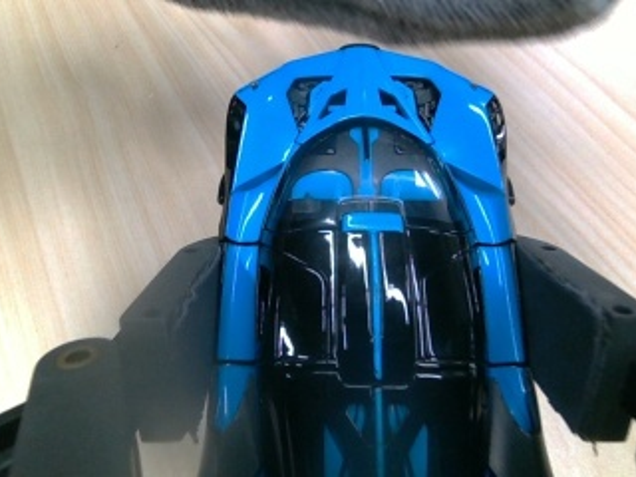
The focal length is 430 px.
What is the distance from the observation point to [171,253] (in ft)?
0.583

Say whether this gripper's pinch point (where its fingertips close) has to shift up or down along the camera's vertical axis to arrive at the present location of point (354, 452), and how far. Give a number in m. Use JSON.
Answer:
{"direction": "down", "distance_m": 0.029}

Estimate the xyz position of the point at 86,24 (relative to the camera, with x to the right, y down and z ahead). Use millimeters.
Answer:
(-136, -126, 255)

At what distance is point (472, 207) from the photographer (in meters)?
0.082

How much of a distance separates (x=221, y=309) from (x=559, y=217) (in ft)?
0.501

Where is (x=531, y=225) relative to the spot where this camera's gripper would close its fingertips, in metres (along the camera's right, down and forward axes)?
(0.076, -0.012, 0.062)

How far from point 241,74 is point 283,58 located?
24 millimetres

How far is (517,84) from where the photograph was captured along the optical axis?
0.212 metres

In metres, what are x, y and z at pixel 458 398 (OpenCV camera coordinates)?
(0.024, 0.028, 0.074)

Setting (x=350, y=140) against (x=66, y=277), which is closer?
(x=350, y=140)

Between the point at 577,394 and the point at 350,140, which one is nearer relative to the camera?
the point at 577,394

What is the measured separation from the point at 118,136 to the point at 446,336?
19.2 centimetres

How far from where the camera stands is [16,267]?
0.179 meters

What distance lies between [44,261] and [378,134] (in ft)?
0.519

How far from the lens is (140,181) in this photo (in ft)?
0.645

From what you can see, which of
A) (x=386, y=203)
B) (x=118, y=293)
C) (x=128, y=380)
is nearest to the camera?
(x=128, y=380)

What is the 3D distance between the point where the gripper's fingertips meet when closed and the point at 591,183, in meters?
0.130

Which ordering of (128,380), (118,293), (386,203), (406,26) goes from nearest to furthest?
(128,380)
(386,203)
(118,293)
(406,26)

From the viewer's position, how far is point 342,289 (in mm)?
76

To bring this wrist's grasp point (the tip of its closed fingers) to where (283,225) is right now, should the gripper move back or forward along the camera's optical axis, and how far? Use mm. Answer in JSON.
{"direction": "back", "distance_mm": 30}

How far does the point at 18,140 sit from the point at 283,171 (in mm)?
193

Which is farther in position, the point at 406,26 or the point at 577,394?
the point at 406,26

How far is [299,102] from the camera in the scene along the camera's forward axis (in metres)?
0.095

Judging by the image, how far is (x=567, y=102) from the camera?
20.4 cm

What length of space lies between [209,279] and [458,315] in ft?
0.146

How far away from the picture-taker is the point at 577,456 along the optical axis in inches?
5.16

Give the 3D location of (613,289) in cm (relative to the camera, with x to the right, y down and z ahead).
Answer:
(4.6, 0.8, 6.6)
